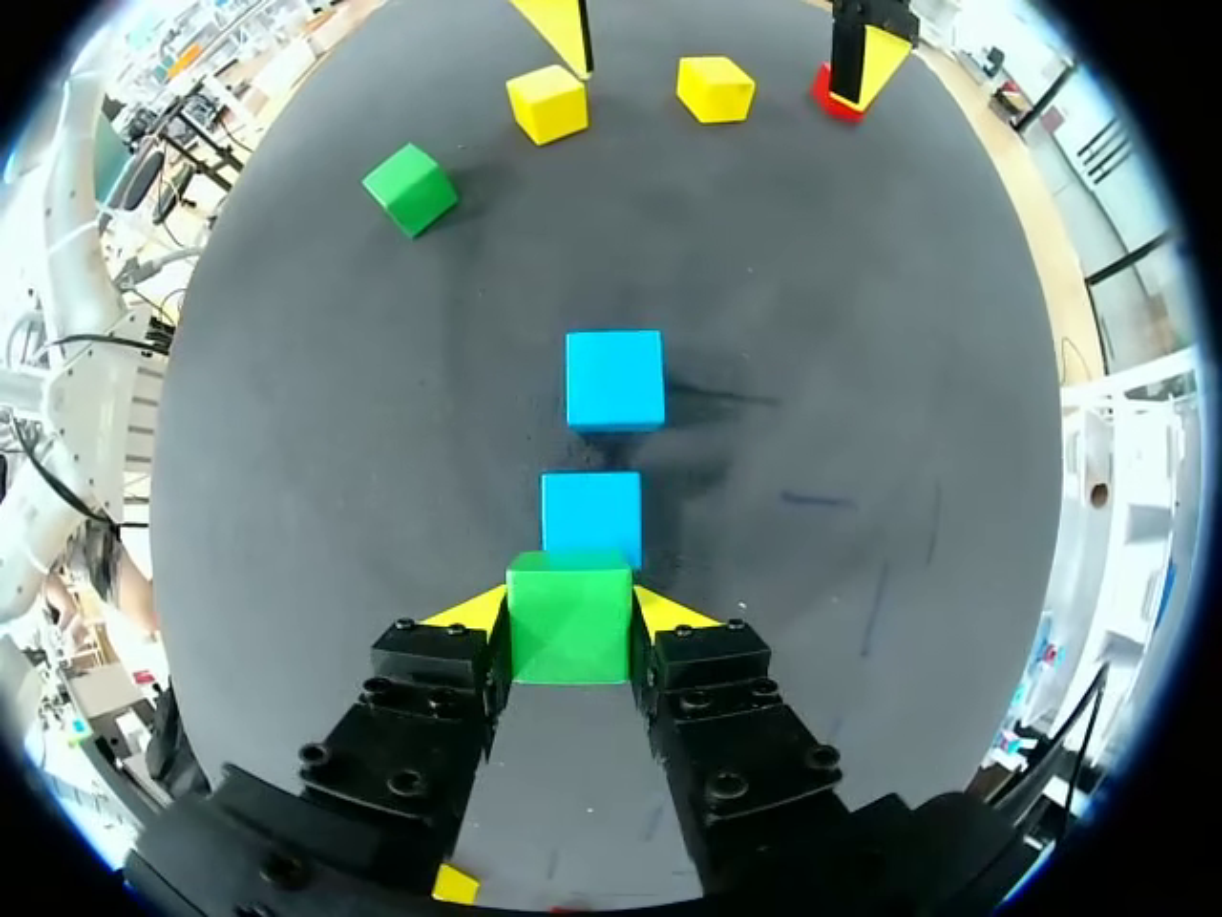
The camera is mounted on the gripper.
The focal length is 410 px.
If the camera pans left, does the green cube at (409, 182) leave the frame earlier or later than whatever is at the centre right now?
Later.
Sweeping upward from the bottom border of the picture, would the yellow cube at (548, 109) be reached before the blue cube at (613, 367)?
No.
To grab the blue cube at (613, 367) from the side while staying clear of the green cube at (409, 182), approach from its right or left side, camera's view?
Right.
